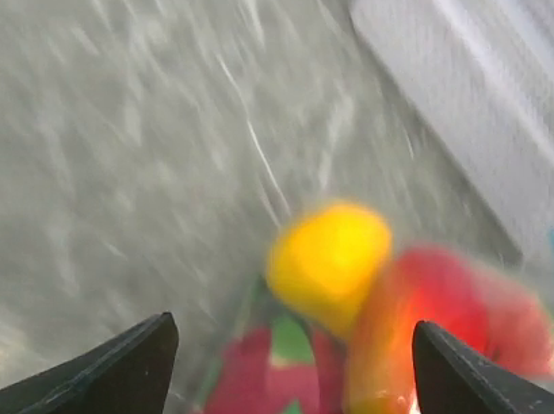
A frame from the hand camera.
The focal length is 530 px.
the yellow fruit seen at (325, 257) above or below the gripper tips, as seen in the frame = above
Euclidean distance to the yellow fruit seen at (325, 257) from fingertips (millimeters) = 112
